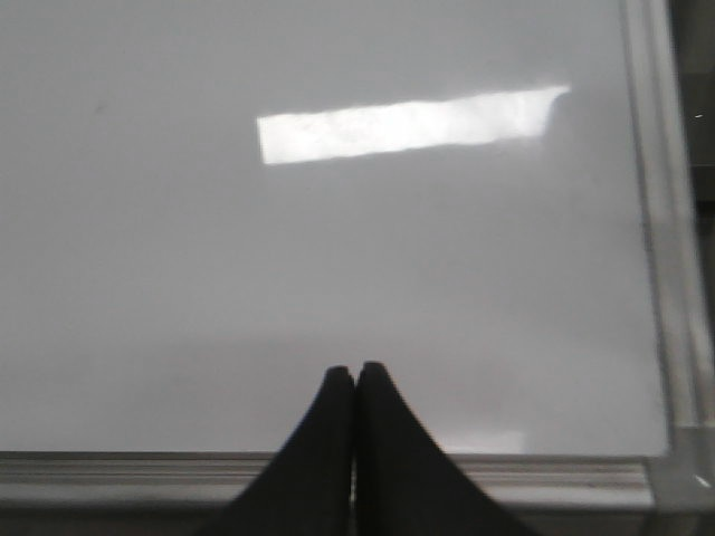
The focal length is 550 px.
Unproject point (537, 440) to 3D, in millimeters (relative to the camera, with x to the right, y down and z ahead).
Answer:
(68, 71, 212)

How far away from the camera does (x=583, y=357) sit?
220mm

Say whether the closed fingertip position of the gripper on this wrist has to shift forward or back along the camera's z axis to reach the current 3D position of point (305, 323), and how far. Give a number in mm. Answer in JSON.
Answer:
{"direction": "forward", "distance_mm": 110}

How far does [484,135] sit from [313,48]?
0.09m

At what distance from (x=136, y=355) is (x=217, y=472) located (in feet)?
0.19

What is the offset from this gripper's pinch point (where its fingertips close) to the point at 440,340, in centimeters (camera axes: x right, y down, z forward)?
(3.2, 0.2, 10.7)

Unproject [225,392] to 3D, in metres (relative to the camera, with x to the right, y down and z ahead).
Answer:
(-0.055, 0.055, 0.220)

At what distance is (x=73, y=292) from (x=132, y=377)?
0.149 feet

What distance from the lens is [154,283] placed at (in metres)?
0.23

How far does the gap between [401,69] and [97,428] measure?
20.2 cm

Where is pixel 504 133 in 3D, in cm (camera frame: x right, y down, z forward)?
(6.4, -5.5, 24.7)

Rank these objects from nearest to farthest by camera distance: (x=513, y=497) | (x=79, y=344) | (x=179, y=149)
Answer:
1. (x=513, y=497)
2. (x=79, y=344)
3. (x=179, y=149)

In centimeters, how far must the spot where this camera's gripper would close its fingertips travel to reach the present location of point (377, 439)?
3.4

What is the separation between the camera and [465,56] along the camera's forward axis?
0.847 ft

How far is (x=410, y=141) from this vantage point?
0.25 m

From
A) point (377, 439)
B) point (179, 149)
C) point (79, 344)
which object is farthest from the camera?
point (179, 149)

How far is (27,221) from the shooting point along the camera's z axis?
9.45 inches

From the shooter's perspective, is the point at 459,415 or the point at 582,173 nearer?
the point at 459,415

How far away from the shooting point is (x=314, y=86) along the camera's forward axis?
25.6 centimetres

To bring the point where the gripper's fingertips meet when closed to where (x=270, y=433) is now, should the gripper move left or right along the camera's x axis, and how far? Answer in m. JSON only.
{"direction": "left", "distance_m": 0.036}

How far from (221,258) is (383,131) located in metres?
0.09

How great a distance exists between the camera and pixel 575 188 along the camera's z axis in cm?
23.9

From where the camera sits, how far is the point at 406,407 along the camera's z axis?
94 mm

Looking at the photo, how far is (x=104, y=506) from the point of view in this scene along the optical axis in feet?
0.70

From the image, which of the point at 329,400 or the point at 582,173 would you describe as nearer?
the point at 329,400

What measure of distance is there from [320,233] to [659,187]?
0.481ft
